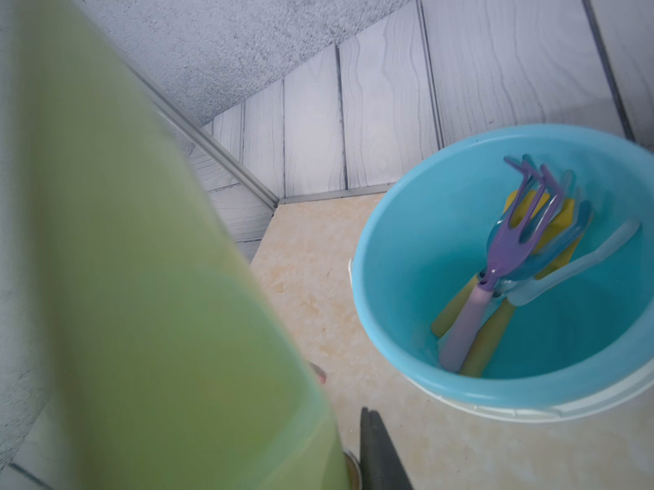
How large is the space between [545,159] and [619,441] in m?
0.24

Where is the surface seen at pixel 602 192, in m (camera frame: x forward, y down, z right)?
(0.189, -0.034, 0.192)

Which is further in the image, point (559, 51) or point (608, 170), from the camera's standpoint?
point (559, 51)

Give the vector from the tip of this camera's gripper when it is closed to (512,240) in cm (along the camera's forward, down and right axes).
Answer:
(14.0, -5.9, 15.6)

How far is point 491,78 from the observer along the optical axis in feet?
1.15

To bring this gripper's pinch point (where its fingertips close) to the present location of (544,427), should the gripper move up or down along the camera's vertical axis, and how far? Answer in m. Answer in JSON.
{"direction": "down", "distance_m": 0.114}

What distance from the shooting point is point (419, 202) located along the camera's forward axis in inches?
10.61

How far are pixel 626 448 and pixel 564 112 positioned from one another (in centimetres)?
33.7

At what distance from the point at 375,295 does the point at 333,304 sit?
260mm

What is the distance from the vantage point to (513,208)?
23.5cm

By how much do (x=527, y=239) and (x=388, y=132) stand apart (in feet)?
1.04

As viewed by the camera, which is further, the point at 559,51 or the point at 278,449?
the point at 559,51

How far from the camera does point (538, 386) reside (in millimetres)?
145

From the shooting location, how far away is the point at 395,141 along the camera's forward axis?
49.0 cm

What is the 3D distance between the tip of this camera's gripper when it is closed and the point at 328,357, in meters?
0.37

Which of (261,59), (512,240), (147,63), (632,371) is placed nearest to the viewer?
(632,371)

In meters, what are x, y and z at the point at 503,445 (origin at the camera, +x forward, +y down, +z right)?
(0.270, 0.195, 0.183)

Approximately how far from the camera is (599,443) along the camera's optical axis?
0.23 metres

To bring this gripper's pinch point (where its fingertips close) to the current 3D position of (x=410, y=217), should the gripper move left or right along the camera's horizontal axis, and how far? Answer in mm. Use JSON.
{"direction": "right", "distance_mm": 81}

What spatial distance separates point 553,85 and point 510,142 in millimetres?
179

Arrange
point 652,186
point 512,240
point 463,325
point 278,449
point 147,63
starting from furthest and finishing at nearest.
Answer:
point 147,63
point 463,325
point 512,240
point 652,186
point 278,449

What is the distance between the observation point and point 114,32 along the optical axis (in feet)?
1.86

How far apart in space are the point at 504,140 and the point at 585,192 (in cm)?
6.9

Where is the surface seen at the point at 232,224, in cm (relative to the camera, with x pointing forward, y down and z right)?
(75.0, -4.7, -25.4)

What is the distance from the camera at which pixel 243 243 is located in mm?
767

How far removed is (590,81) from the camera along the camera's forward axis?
1.005 feet

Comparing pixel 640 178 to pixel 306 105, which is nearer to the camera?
pixel 640 178
